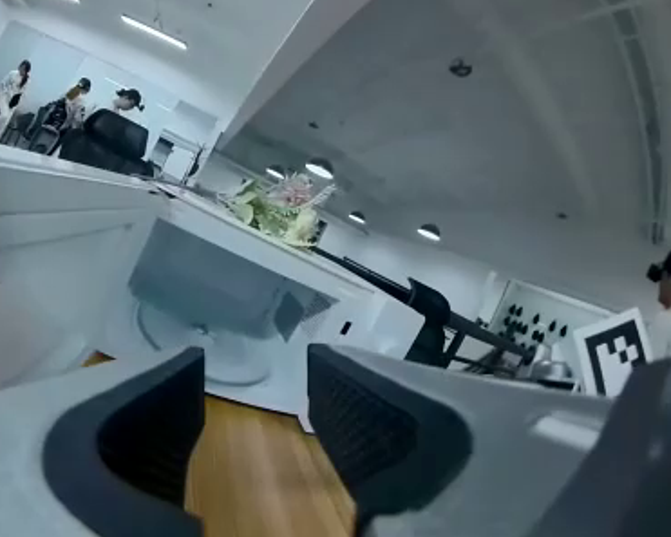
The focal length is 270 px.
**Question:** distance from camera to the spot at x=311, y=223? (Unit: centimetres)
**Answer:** Approximately 41.5 centimetres.

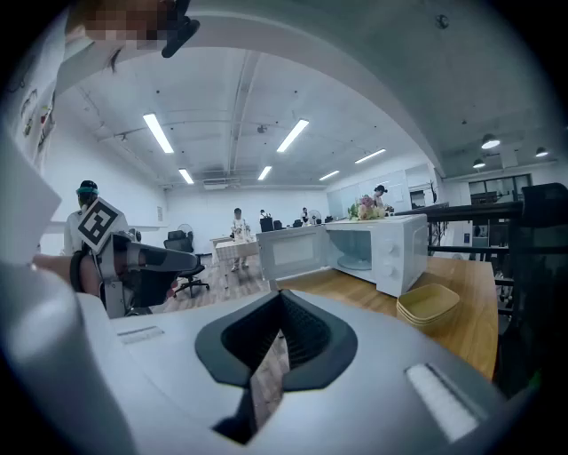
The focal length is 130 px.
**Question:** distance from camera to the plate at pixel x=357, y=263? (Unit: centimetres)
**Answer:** Approximately 59.2 centimetres.

